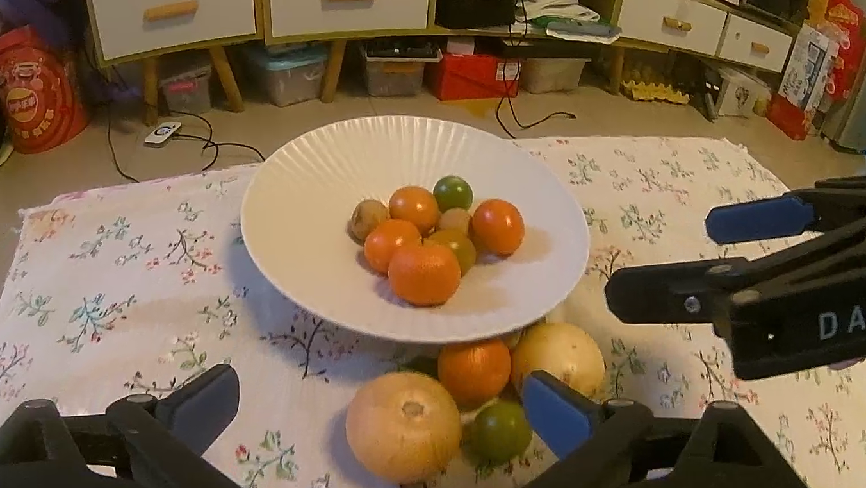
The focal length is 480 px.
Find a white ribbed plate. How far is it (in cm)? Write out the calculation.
Position in the image: (293, 222)
Edges: (240, 211), (588, 248)
Apparent size = √((588 − 240)² + (248 − 211)²) = 350 px
Physical size ≈ 20.4 cm
Depth = focal length × physical size / apparent size = 480 × 20.4 / 350 = 28.0 cm
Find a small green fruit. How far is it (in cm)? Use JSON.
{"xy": [501, 431], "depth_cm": 20.2}
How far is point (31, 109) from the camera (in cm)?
90.5
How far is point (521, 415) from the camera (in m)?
0.20
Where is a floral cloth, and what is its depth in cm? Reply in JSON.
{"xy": [127, 286], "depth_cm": 27.1}
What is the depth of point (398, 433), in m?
0.18
